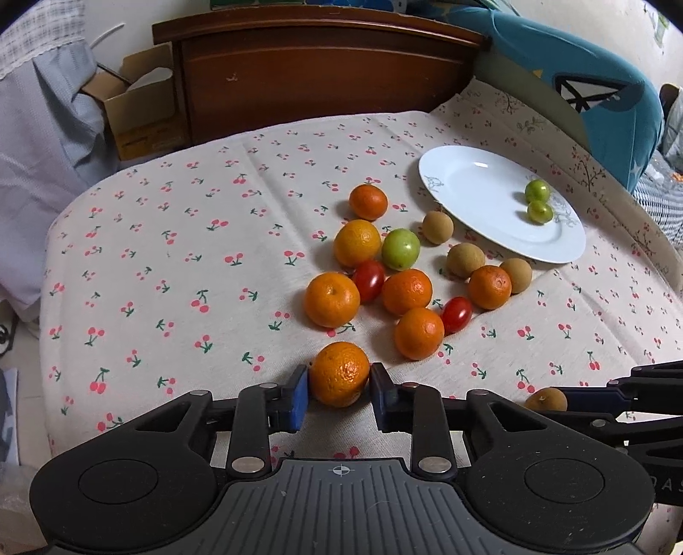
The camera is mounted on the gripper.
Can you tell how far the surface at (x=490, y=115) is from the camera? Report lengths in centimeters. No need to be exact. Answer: 39 cm
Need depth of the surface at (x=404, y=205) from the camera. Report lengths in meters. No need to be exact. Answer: 0.28 m
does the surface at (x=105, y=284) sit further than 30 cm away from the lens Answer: no
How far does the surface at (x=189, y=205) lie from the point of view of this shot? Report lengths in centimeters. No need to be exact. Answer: 26 cm
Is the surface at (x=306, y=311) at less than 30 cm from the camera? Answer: yes
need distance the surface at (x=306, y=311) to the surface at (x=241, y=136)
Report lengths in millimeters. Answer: 267 mm
